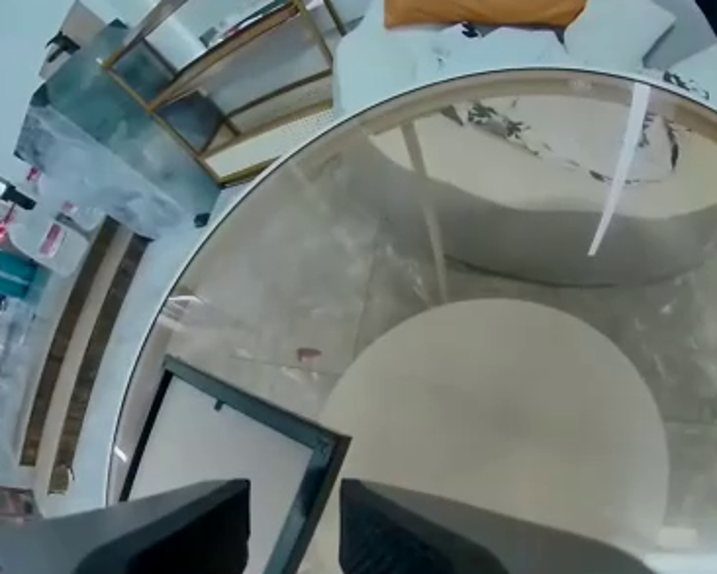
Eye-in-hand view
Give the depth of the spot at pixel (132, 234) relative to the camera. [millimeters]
1259 millimeters
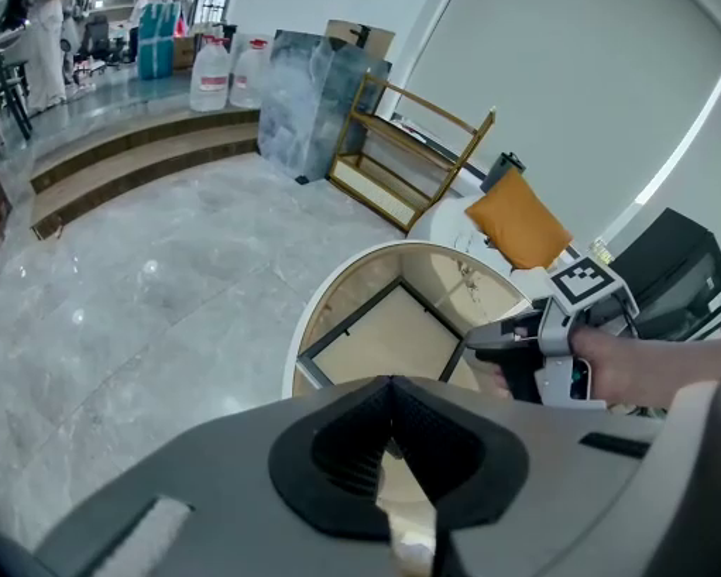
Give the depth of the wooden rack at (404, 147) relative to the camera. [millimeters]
932 millimeters
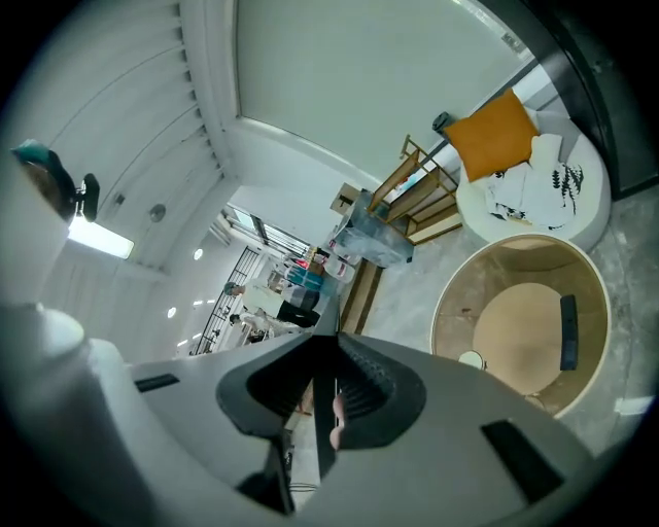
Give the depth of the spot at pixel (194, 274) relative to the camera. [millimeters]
5648 millimeters
